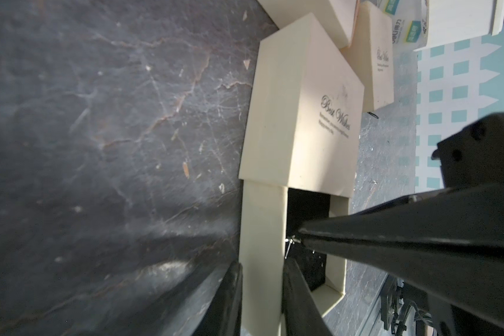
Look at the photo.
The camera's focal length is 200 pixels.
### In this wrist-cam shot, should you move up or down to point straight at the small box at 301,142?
Up

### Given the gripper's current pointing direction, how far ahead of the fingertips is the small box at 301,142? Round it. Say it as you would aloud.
Three centimetres

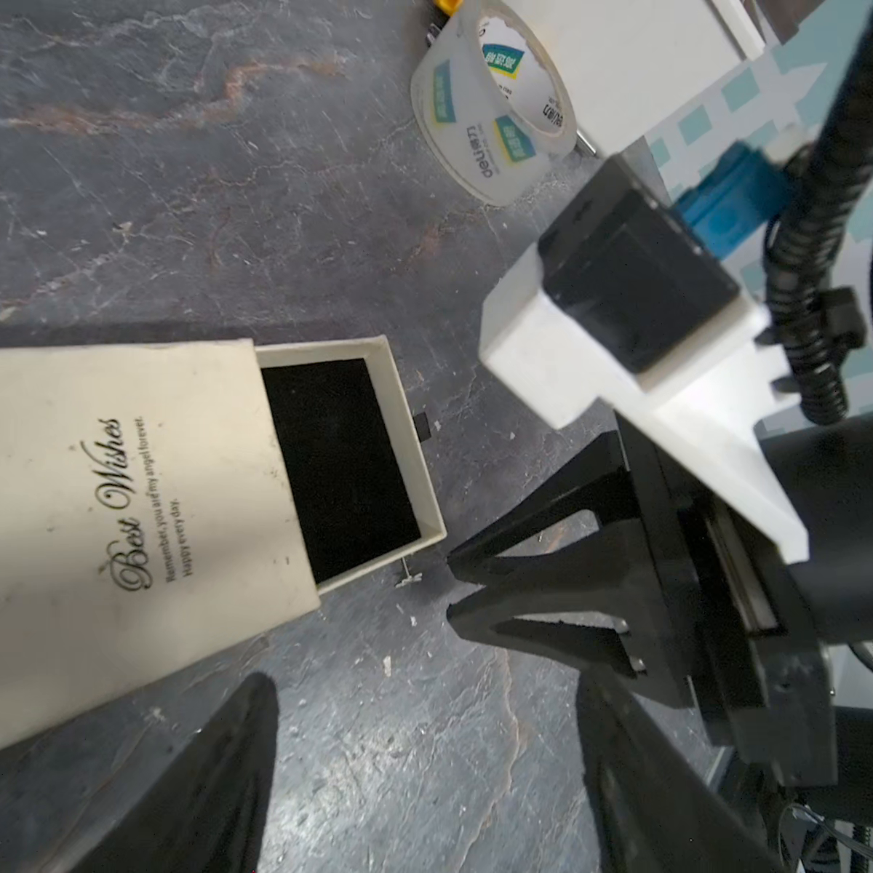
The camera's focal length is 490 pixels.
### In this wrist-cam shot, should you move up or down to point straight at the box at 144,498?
Up

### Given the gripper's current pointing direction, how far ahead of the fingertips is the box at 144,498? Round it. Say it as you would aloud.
Four centimetres

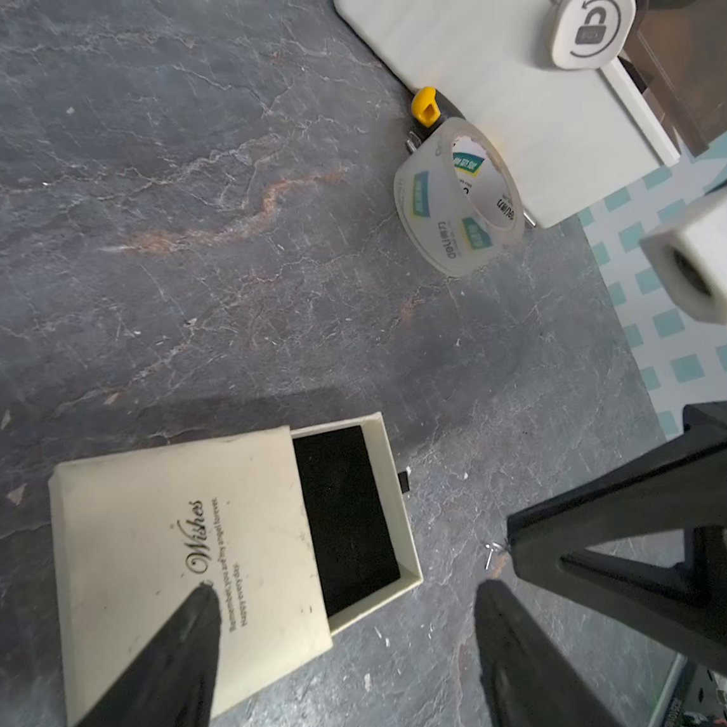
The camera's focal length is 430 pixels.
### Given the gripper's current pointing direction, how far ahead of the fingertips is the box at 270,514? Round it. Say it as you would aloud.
Six centimetres

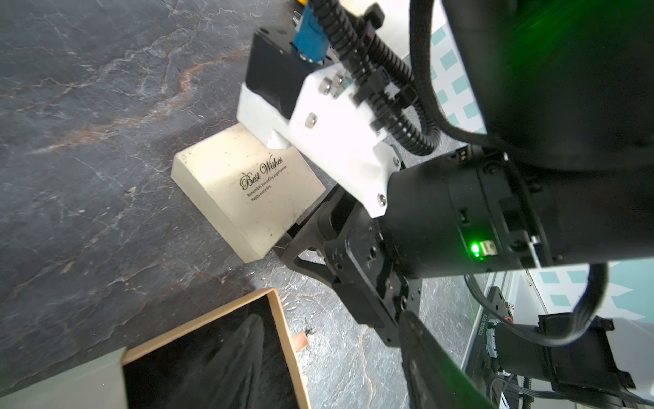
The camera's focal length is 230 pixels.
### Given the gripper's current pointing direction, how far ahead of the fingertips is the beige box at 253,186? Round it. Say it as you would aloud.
Eight centimetres

